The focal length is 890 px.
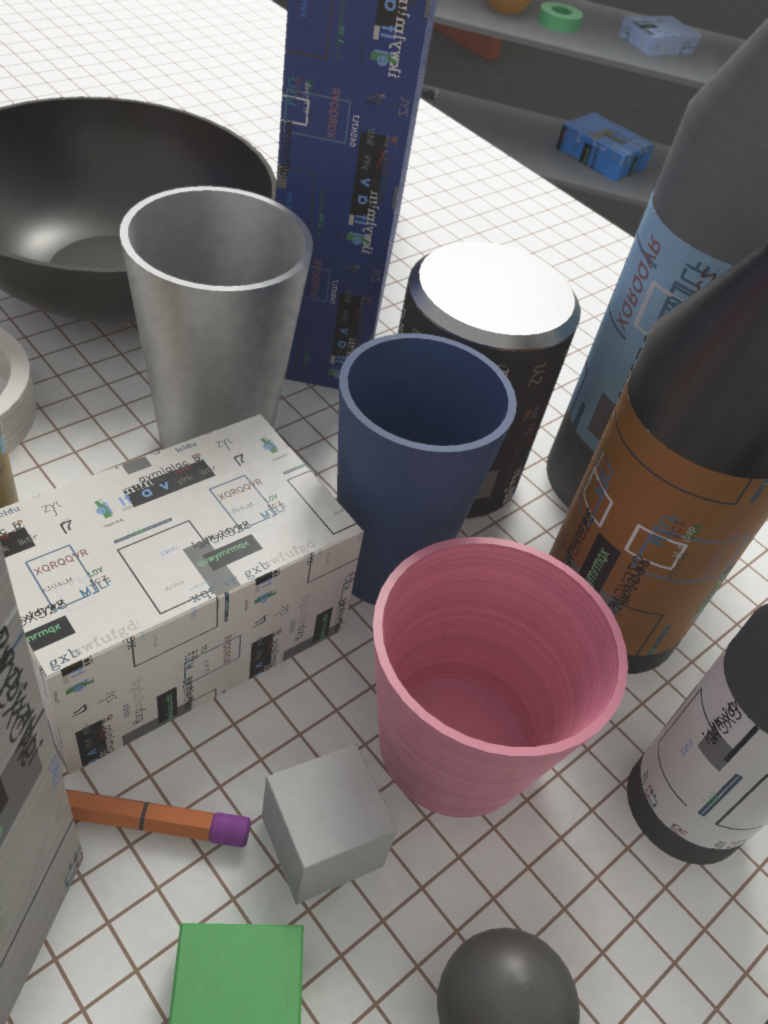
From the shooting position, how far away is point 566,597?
1.052 feet

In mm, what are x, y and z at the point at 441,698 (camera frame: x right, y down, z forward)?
(23, 75, 357)

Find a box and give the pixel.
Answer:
[174,581]

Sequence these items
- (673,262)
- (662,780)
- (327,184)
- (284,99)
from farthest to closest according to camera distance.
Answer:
(327,184)
(284,99)
(673,262)
(662,780)

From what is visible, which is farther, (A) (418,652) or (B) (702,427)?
(A) (418,652)

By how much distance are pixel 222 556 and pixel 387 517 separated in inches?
2.57

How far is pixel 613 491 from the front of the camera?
0.327 metres

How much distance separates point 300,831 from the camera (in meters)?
0.283

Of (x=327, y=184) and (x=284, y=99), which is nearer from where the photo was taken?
(x=284, y=99)

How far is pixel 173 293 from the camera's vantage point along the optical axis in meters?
0.337

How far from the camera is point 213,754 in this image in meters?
0.331

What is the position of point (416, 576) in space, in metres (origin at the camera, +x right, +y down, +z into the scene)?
(0.012, 0.023, 0.316)

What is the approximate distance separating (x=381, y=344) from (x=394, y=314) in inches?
7.89

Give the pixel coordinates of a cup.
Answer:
(214, 329)

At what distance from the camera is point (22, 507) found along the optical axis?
0.312 m

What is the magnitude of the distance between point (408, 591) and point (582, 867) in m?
0.120

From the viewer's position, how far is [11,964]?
25.5 cm

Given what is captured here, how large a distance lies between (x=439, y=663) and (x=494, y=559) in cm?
5.7

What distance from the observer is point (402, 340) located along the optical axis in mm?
346
